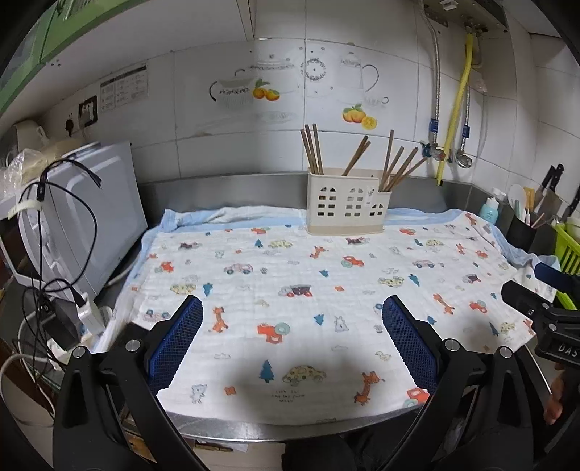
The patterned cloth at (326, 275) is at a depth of three hundred ninety-four millimetres.
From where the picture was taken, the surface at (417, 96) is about four hundred eighty-two millimetres away.
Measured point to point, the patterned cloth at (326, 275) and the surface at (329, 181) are one hundred ninety-one millimetres apart.
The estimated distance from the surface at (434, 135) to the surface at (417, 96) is one hundred twenty-six millimetres.
